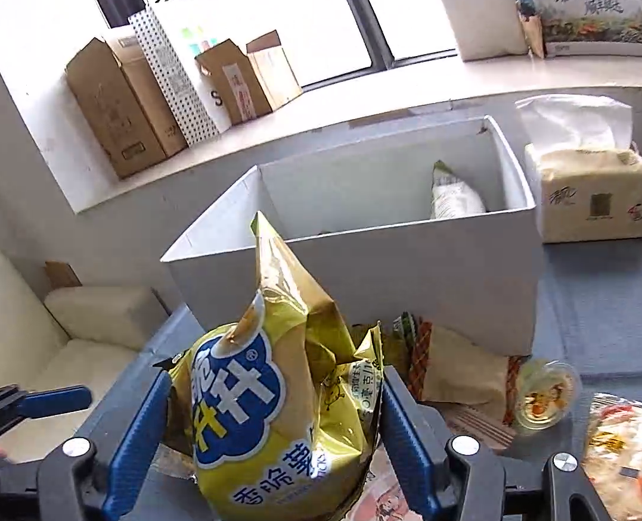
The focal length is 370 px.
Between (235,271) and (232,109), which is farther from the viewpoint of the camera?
(232,109)

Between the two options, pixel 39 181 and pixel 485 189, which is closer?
pixel 485 189

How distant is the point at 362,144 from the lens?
1.283ft

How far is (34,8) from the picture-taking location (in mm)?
627

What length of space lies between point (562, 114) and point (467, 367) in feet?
0.884

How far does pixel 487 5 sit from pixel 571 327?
67.3 cm

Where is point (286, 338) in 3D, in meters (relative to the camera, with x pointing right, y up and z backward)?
(-0.008, -0.018, -0.085)

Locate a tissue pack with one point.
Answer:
(590, 195)

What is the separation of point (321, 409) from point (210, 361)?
0.111ft

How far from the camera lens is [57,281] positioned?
111.8 centimetres

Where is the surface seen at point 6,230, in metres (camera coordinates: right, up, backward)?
(-1.134, 0.131, -0.972)

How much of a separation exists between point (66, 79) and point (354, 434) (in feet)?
3.729

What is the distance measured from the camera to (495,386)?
0.684 feet

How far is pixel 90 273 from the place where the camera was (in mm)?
979

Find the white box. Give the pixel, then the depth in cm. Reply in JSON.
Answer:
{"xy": [393, 272], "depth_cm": 22.9}

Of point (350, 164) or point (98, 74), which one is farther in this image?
point (98, 74)

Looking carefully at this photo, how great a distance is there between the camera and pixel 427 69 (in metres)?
0.681

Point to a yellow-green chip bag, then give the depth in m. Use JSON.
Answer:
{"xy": [274, 402], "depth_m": 0.080}

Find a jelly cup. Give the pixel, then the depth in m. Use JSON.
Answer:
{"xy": [542, 393], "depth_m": 0.181}

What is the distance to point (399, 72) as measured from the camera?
750 mm

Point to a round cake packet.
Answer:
(632, 462)

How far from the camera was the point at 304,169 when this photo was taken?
0.429m
